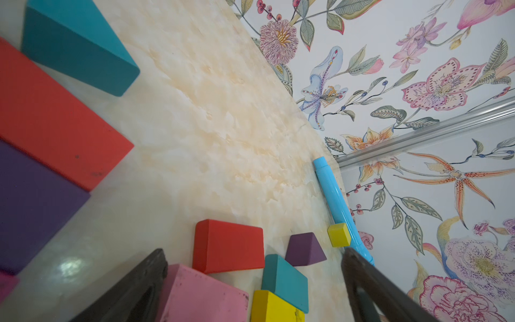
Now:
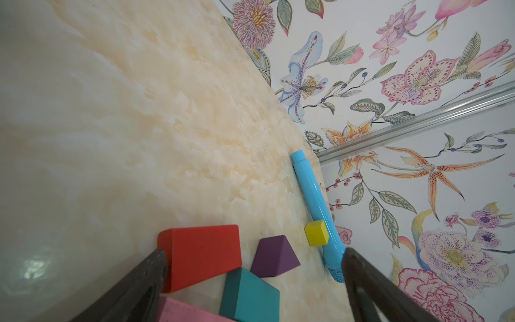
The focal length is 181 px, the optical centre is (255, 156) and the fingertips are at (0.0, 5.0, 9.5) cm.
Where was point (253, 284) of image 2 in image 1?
[288, 270]
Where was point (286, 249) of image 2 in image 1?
[314, 244]
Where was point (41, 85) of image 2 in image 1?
[153, 117]
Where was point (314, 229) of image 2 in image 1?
[336, 231]
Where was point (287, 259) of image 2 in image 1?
[316, 253]
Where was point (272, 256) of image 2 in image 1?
[303, 249]
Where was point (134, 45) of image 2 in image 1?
[197, 78]
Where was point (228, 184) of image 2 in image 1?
[264, 187]
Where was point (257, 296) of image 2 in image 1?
[291, 280]
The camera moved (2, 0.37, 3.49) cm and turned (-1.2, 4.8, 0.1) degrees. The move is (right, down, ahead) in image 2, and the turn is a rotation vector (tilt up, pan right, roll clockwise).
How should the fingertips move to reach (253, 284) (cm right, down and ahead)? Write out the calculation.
Same point in image 1: (288, 270)
Lens distortion: small
Corrected for the turn = (288, 270) rotated by (1.2, -4.8, -0.1) degrees = (272, 263)
Shift in y = 263 - 284 = -21 px
Pixels from centre = 263 - 156 = 107 px
Depth = (focal length * move down - pixels from centre * move ahead) / shift = (181 * 0.37 - 107 * 3.49) / (-21) = (66.97 - 373.43) / (-21) = -306.46 / (-21) = 14.6 cm
Right of the camera ~ -0.1 cm
Down from the camera ~ 9.7 cm
Offset = (right, down, depth) - fingertips = (-0.1, 9.7, 14.6) - (0.0, 5.0, 9.5) = (-0.1, 4.7, 5.1) cm
Would the fingertips close on that exact spot? no
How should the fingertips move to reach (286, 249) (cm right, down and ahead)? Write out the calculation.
Same point in image 1: (314, 244)
Lens distortion: small
Corrected for the turn = (314, 244) rotated by (1.2, -4.8, -0.1) degrees = (297, 237)
Shift in y = 237 - 249 = -12 px
Pixels from centre = 237 - 156 = 81 px
Depth = (focal length * move down - pixels from centre * move ahead) / shift = (181 * 0.37 - 81 * 3.49) / (-12) = (66.97 - 282.69) / (-12) = -215.72 / (-12) = 18.0 cm
Right of the camera ~ 3.1 cm
Down from the camera ~ 8.7 cm
Offset = (right, down, depth) - fingertips = (3.1, 8.7, 18.0) - (0.0, 5.0, 9.5) = (3.1, 3.7, 8.5) cm
Would the fingertips close on that exact spot? no
